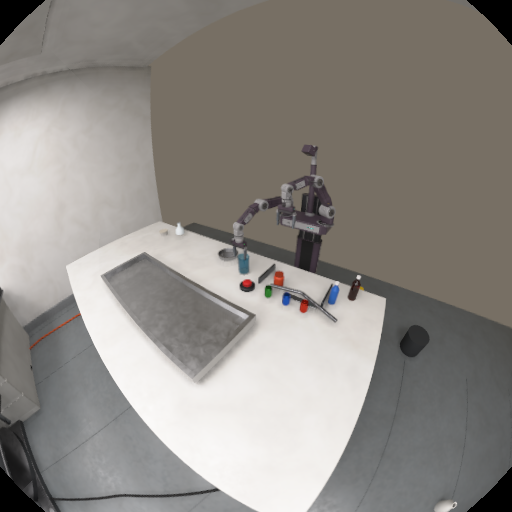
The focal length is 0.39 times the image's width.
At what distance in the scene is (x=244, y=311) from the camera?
1.15 metres

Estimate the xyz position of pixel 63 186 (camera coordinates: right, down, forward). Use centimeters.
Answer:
(-263.8, -95.3, 170.4)

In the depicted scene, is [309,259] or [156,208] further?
[156,208]

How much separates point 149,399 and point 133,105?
364.4 cm

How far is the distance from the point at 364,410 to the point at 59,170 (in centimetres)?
437.0

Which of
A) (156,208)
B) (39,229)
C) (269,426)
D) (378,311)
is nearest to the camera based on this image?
(269,426)

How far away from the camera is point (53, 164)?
4.779 feet

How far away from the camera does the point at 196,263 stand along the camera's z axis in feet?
5.72

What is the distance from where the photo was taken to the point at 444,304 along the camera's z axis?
2096 millimetres

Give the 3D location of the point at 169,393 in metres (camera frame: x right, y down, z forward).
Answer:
(-0.417, 0.663, 0.740)

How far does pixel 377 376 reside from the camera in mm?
1434

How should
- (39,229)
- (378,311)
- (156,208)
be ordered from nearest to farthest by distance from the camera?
(378,311) → (39,229) → (156,208)

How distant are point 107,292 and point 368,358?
6.404 ft

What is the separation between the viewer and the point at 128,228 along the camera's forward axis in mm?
2852

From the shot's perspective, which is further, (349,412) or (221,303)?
(221,303)

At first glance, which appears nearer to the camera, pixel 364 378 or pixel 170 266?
pixel 364 378

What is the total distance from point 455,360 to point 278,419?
96.07 inches

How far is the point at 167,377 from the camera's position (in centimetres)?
81.6

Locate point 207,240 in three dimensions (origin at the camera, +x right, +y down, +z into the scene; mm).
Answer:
(-533, -170, 2146)

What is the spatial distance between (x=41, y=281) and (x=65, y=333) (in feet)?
2.86

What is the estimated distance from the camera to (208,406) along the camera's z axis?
708 millimetres

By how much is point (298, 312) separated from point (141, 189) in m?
3.09

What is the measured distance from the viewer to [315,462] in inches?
18.24
